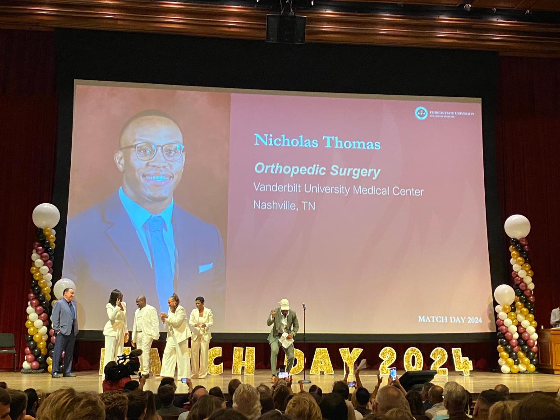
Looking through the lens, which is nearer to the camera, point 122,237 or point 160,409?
point 160,409

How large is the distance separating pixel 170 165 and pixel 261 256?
7.00 feet

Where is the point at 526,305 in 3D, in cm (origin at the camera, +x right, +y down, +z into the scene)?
(411, 160, 1048)

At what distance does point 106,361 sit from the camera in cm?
925

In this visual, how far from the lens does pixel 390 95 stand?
1100 cm

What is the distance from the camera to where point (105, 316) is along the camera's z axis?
9930 mm

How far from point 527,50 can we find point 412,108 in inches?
98.7

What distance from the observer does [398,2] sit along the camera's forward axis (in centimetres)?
1062

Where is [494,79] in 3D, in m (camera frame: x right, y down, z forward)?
(3.86, -2.34, 11.30)

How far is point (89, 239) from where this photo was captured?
10.1 m

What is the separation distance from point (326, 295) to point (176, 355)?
2658 mm

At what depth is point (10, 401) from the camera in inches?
106

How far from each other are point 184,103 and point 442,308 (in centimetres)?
555

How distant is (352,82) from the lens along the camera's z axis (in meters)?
11.0

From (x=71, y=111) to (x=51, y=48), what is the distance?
127cm

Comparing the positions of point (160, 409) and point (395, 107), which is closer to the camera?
point (160, 409)

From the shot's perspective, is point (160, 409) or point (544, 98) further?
point (544, 98)

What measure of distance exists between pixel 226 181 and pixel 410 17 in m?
4.23

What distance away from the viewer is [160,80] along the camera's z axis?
10.6m

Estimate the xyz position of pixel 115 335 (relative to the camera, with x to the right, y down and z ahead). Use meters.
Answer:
(-2.41, 1.85, 9.22)

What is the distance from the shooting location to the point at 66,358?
9.20 metres
